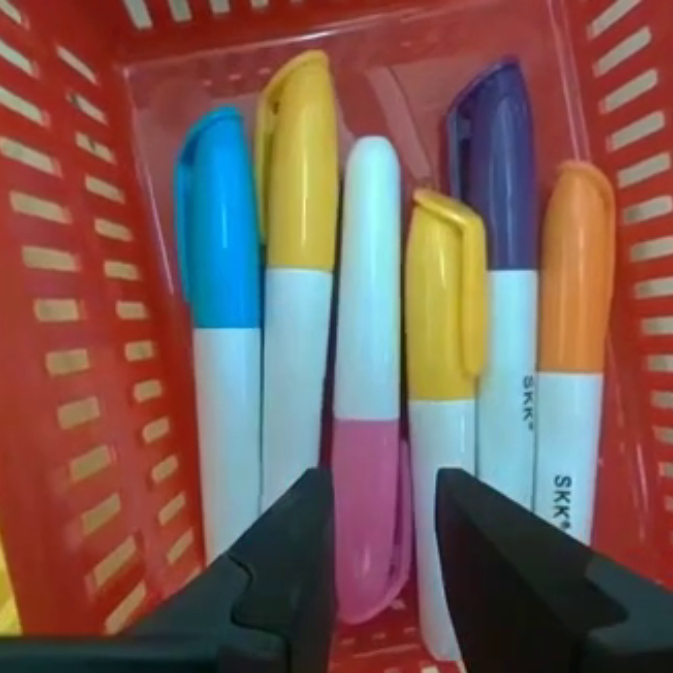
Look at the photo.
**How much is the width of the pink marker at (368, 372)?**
around 1.2 centimeters

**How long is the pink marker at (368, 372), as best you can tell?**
around 8.5 centimeters

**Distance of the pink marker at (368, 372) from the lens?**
around 11.9 centimeters

